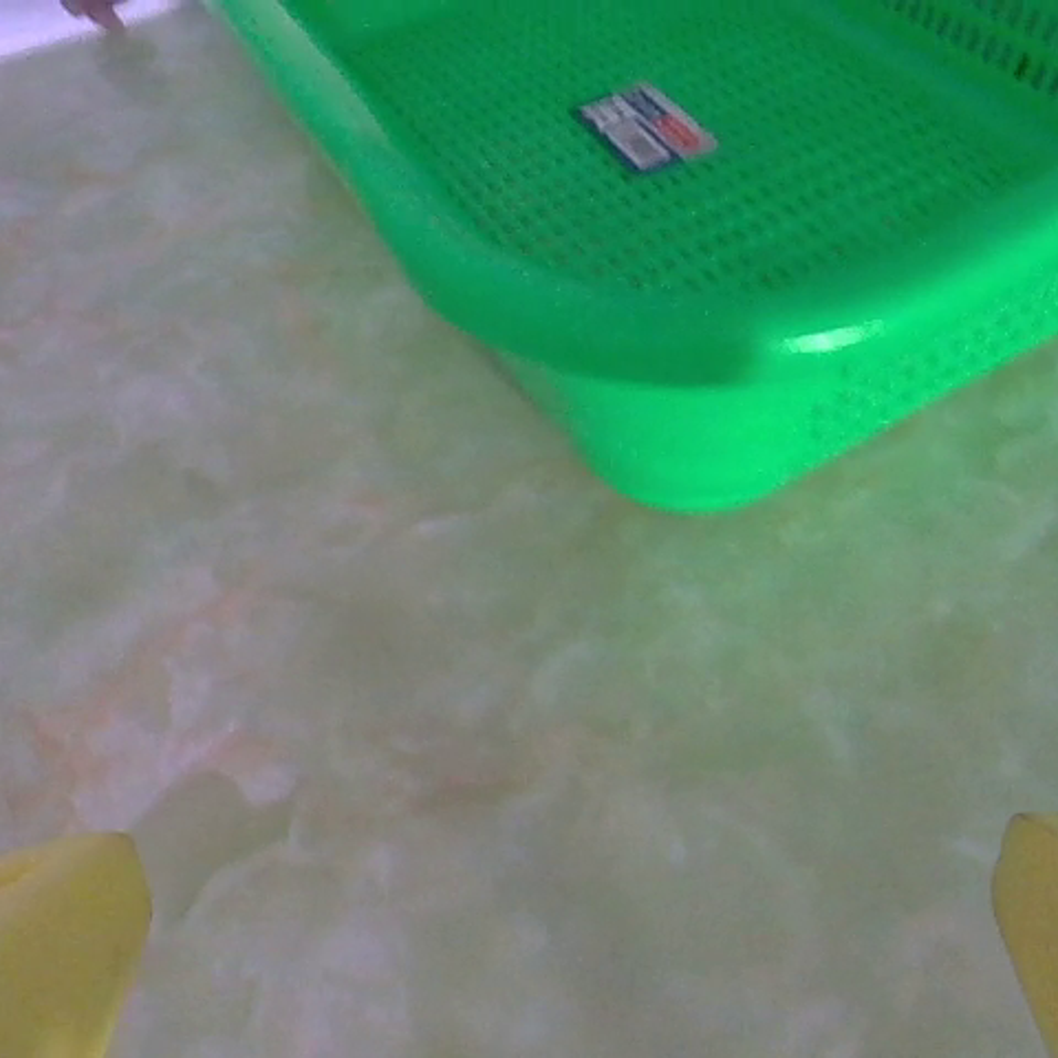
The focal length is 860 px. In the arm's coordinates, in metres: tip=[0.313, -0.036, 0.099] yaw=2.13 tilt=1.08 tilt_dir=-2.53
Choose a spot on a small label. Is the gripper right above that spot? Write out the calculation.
Small label: at (646, 126)
Going straight down, the gripper lands at: (622, 993)
Offset right in the picture ≈ 0.028 m
Offset up in the picture ≈ 0.278 m
Picture right, in the arm's axes = (cos(yaw), sin(yaw)) = (cos(2.13), sin(2.13)) = (-0.531, 0.848)
Picture up, in the arm's axes = (-sin(yaw), cos(yaw)) = (-0.848, -0.531)
Move = offset right × picture right + offset up × picture up = 0.028 × (-0.531, 0.848) + 0.278 × (-0.848, -0.531) = (-0.251, -0.124) m
New position = tip + move = (0.313, -0.036) + (-0.251, -0.124) = (0.062, -0.160) m
Length of the move = √((-0.251)² + (-0.124)²) = 0.280 m
Lined up (within 0.02 m)? 0.280 ≥ 0.02, so no
